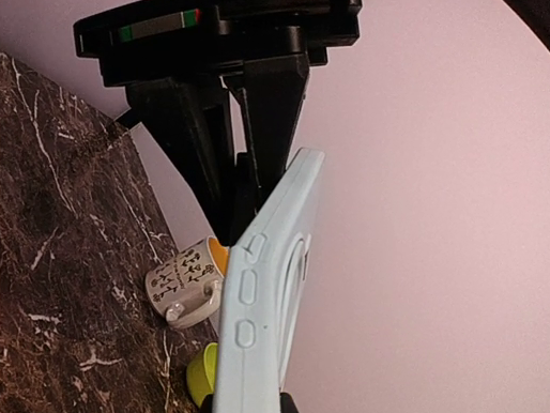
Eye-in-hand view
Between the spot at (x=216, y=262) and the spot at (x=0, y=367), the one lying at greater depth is the spot at (x=216, y=262).
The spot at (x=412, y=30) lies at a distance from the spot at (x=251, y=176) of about 78.0 cm.
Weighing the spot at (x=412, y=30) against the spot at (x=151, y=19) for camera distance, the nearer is the spot at (x=151, y=19).
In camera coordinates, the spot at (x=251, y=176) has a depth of 13.1 cm.
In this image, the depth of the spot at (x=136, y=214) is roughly 60.2 cm.
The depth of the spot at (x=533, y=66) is 64.8 cm.
